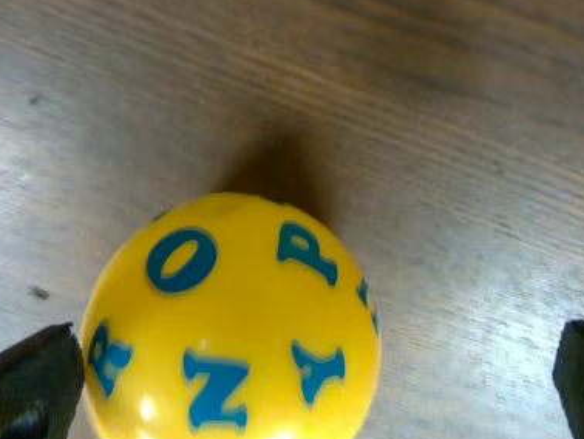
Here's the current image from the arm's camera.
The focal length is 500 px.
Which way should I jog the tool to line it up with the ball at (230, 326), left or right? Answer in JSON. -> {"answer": "left"}
